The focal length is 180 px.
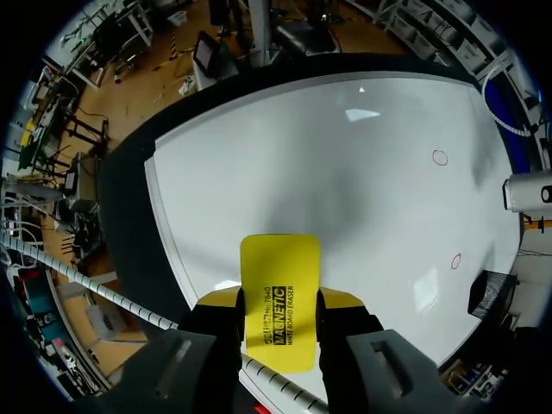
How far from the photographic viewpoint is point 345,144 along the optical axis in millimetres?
182

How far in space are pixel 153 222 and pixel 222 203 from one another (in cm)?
9.8

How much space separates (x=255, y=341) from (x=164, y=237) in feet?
0.510

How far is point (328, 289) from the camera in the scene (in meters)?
0.094

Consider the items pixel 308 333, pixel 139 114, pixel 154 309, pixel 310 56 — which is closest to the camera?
pixel 308 333

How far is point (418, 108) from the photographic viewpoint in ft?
0.610

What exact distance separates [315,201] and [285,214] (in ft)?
0.105

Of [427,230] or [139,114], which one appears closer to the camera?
[427,230]

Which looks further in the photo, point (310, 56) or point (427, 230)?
point (310, 56)

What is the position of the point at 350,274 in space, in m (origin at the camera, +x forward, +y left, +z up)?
(0.173, -0.074, -0.067)

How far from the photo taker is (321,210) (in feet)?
0.584

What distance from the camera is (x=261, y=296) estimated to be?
0.301ft

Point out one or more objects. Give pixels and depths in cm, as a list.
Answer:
- eraser (278, 276): 9.4 cm

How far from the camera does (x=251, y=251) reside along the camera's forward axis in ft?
0.317

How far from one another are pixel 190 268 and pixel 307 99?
236 mm

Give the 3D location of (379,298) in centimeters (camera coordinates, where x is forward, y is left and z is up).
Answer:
(17.1, -11.4, -10.2)

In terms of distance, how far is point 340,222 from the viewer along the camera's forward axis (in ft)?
0.581

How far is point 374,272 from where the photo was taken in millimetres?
173
